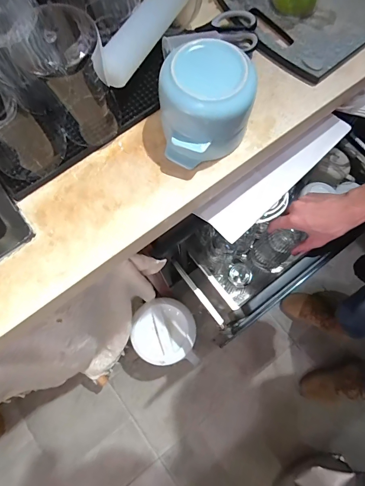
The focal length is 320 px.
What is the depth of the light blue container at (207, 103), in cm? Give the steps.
Opposite edges: (207, 37), (207, 161)
Physical size ~ 13.3 cm
Size in pixels = 161 - 37 = 124 px
Depth = focal length * physical size / size in pixels = 320 * 13.3 / 124 = 34.3 cm
